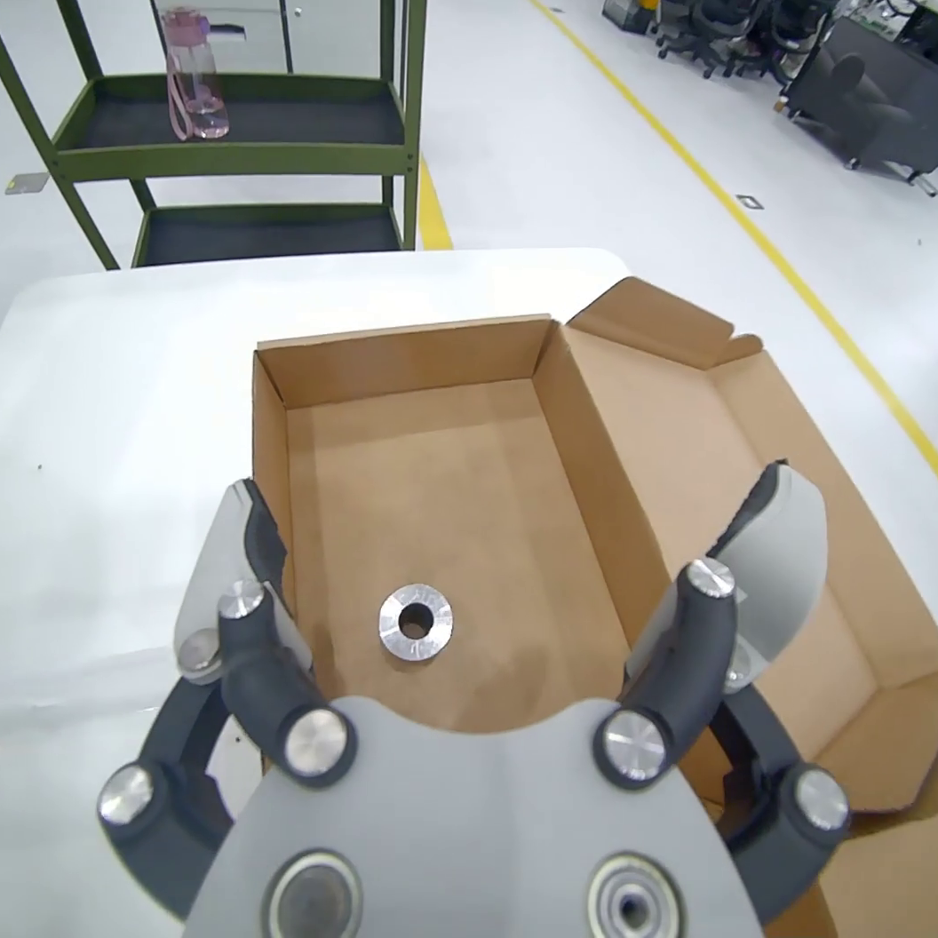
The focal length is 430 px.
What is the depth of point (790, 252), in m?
1.705
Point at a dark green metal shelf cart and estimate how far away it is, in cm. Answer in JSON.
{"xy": [234, 152], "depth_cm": 73.3}
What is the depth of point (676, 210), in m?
1.718
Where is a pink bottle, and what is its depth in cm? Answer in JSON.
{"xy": [192, 76], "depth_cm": 74.4}
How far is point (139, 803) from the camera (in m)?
0.061
